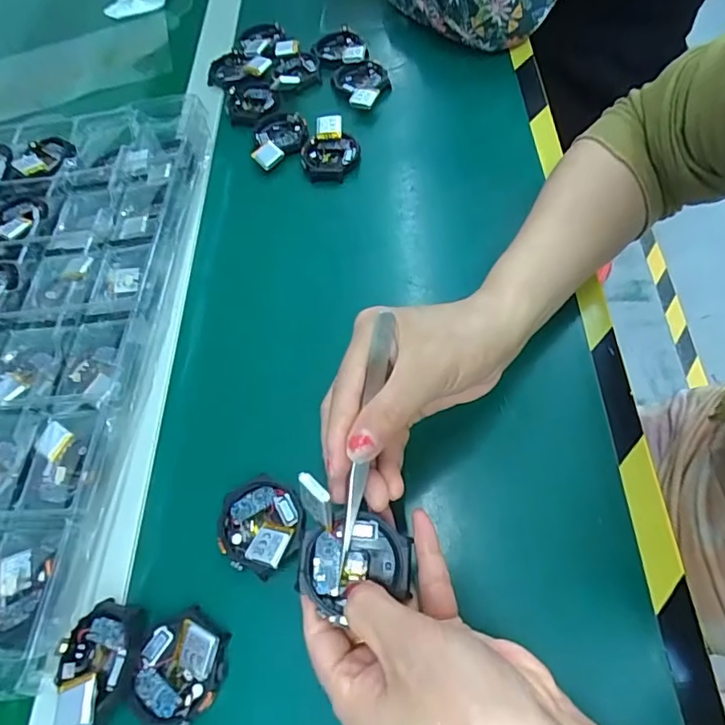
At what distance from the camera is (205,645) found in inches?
10.14

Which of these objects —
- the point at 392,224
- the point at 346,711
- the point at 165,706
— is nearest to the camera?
the point at 346,711

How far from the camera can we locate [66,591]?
288 mm

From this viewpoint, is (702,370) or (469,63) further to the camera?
(702,370)

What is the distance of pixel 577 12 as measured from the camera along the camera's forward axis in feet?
1.704

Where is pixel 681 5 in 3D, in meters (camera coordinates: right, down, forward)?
(0.375, -0.420, 0.600)

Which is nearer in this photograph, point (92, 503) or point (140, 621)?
point (140, 621)

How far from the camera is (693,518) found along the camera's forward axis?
1.252ft

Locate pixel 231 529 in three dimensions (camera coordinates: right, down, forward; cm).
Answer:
(-7.6, 9.7, 29.5)

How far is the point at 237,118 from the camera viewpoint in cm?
47.3

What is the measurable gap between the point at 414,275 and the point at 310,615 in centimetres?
23.9

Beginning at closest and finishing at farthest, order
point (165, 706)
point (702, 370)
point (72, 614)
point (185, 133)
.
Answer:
point (165, 706)
point (72, 614)
point (185, 133)
point (702, 370)

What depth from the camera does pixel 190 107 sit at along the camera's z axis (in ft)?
1.478

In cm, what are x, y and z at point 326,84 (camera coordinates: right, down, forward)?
(-3.5, -26.6, 48.7)

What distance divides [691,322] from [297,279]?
1.060 meters

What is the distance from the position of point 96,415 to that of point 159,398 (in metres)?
0.042

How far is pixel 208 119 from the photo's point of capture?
1.508ft

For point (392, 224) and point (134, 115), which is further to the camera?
point (134, 115)

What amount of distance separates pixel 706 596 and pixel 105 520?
1.337 feet

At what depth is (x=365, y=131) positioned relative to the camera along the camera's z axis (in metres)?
0.455

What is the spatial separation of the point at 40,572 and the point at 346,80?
1.522ft

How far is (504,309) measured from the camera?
0.869 ft

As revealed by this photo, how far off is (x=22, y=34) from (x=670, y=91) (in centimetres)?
140.0
